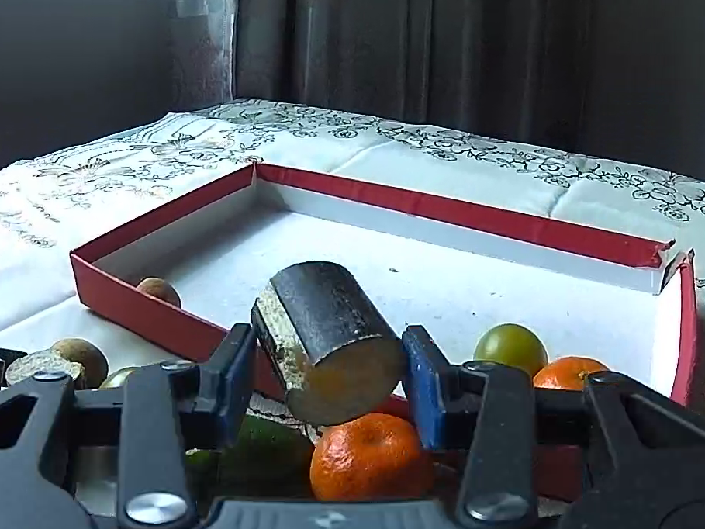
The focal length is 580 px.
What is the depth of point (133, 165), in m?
0.552
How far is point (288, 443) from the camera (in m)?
0.203
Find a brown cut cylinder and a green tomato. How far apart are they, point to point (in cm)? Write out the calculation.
Brown cut cylinder: pixel (335, 355), depth ≈ 12.0 cm
Green tomato: pixel (512, 345), depth ≈ 24.4 cm
Offset in the image plane ≈ 8.7 cm
Depth offset = 24.4 - 12.0 = 12.4 cm
Distance = √(offset in the image plane² + depth offset²) = √(8.7² + 12.4²) = 15.1 cm
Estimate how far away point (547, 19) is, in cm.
118.0
